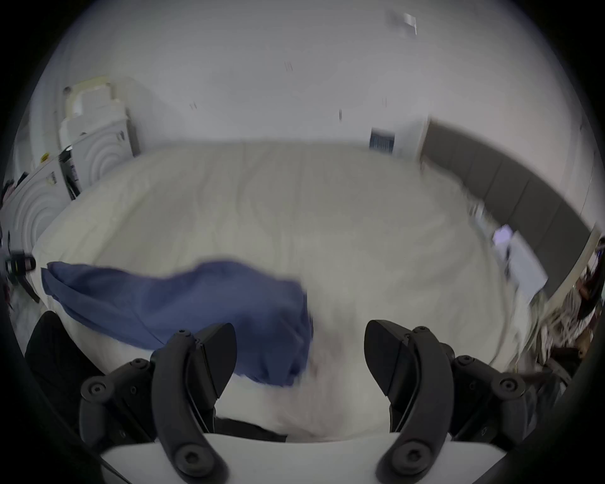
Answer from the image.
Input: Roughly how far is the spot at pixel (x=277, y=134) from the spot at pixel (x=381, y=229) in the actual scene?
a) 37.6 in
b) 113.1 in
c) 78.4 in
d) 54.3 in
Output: a
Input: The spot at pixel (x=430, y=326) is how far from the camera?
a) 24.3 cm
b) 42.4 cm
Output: a
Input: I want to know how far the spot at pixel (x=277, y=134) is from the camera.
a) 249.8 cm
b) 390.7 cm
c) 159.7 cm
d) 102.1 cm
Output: d
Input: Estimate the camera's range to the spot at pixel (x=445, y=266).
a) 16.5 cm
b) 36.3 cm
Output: b
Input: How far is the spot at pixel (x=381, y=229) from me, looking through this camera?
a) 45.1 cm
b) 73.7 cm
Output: a
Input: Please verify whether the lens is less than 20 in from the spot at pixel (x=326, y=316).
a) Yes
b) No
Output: a
